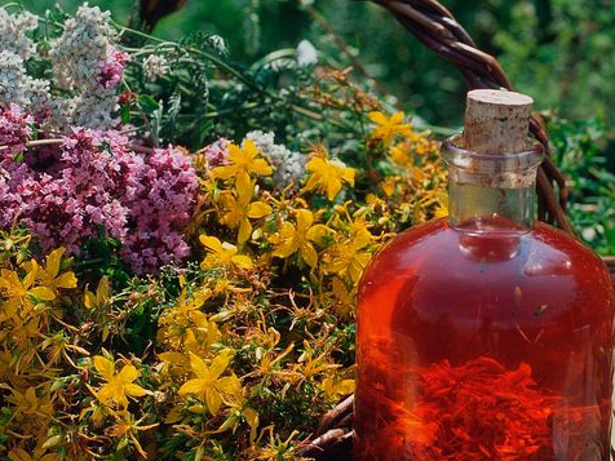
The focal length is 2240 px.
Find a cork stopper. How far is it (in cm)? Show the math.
Position in the image: (494, 141)
Opposite edges: (489, 187), (501, 89)
Apparent size = sqrt((501 - 489)^2 + (187 - 89)^2) = 99 px
Real size ≈ 3.5 cm
Distance from the camera = focal length * real size / apparent size = 2240 * 3.5 / 99 = 79.2 cm
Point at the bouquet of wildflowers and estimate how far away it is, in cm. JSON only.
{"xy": [97, 265], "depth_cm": 89.7}
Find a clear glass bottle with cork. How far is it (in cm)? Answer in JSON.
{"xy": [481, 397], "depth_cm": 79.6}
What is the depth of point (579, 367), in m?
0.800
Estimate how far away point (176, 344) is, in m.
0.843
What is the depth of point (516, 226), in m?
0.812
